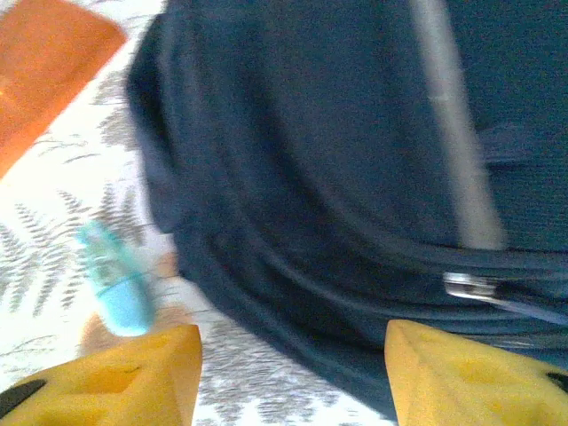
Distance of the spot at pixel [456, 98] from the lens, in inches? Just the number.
4.2
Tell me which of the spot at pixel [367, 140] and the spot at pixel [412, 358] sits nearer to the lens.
spot at pixel [412, 358]
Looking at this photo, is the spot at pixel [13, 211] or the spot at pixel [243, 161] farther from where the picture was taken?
spot at pixel [13, 211]
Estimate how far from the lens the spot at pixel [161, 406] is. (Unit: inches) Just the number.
2.7
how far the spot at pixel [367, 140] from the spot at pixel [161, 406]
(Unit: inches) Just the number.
3.4
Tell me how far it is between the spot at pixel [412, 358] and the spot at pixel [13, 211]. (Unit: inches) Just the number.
12.1
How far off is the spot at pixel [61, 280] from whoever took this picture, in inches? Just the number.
9.4
